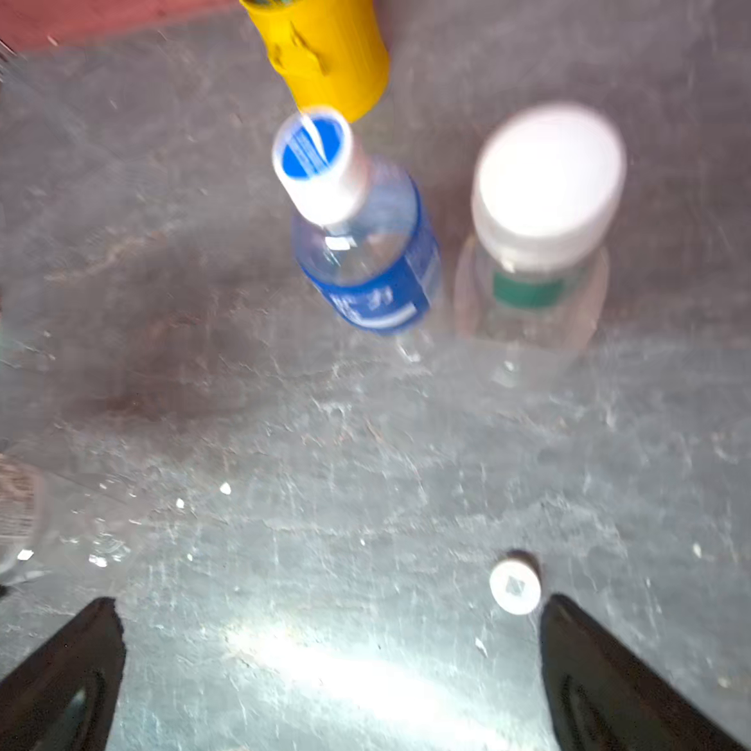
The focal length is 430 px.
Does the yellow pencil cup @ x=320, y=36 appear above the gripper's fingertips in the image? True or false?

True.

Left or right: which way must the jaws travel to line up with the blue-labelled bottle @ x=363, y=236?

Right.

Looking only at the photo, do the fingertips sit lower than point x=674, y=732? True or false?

False.

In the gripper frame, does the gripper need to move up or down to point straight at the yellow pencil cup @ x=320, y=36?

Shift up.

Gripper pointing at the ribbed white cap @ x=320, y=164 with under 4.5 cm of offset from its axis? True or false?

false

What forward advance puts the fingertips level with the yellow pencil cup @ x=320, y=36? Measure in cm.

Something like 32.4 cm.

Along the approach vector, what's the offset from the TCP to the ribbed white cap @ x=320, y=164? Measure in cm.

Roughly 10.2 cm.

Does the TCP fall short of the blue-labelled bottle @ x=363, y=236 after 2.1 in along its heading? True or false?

true

